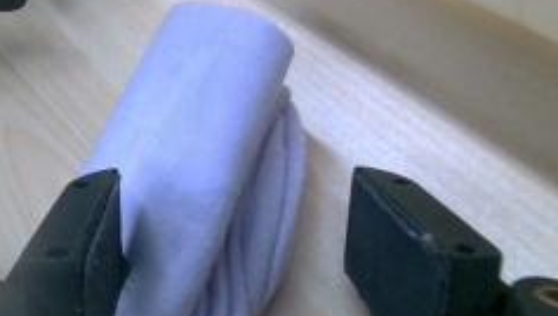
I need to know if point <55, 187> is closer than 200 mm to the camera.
Yes.
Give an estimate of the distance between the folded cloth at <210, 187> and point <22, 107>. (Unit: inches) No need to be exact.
4 in.
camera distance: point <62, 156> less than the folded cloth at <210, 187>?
No.
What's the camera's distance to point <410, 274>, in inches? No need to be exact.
3 in.
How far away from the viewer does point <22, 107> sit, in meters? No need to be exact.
0.17 m.
